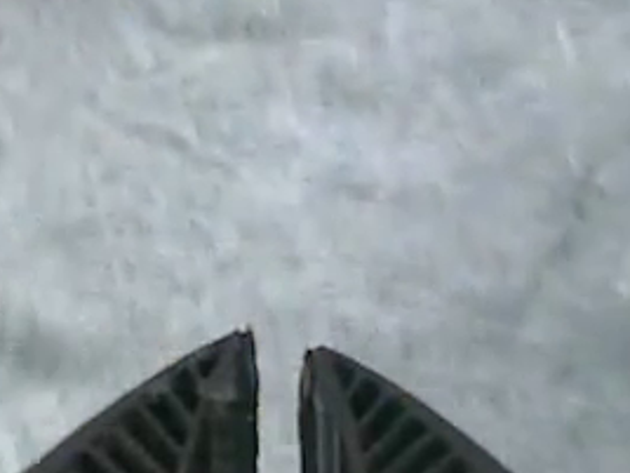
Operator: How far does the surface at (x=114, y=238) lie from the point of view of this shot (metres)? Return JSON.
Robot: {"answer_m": 0.257}
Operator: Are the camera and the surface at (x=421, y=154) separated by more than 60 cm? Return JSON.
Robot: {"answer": false}
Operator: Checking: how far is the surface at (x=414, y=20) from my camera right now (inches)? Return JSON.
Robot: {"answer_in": 9.4}
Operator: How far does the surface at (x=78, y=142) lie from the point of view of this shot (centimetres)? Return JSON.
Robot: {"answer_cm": 25.2}
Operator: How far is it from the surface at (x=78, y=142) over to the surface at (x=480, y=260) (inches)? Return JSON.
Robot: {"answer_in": 3.9}
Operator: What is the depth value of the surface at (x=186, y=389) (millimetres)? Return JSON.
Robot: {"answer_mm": 124}
